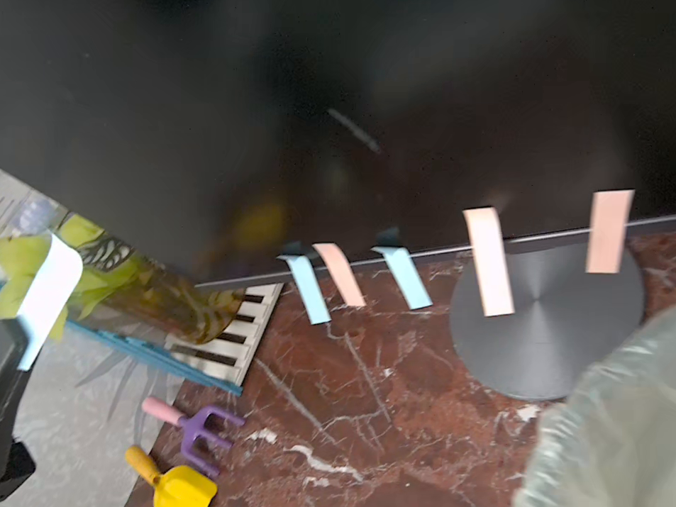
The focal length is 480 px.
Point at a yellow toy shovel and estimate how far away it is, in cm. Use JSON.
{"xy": [183, 490], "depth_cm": 62.3}
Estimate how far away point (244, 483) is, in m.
0.605
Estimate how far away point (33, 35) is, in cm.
24.9
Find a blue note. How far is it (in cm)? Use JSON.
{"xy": [396, 254], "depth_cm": 38.0}
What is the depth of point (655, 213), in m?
0.292
